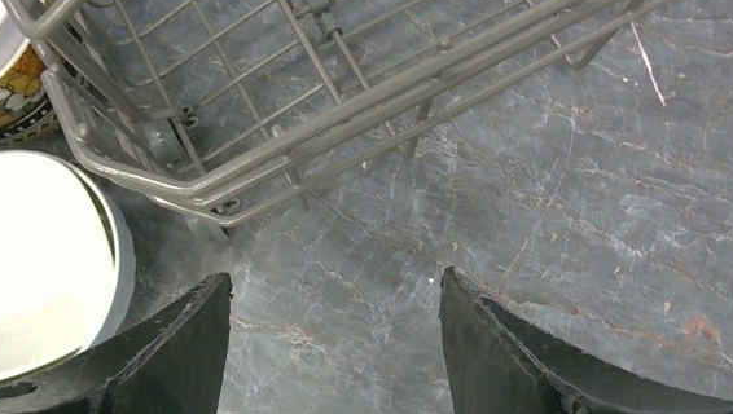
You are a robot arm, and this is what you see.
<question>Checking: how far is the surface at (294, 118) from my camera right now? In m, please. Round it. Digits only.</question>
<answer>0.34</answer>
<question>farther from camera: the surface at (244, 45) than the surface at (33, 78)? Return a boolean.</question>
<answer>True</answer>
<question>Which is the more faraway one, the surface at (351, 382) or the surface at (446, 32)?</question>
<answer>surface at (446, 32)</answer>
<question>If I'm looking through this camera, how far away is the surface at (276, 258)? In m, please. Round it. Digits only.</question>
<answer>0.32</answer>
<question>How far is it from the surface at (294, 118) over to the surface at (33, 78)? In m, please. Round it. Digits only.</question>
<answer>0.14</answer>
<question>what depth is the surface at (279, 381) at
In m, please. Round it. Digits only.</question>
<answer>0.31</answer>
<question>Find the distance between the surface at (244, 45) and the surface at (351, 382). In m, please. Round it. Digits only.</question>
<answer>0.22</answer>
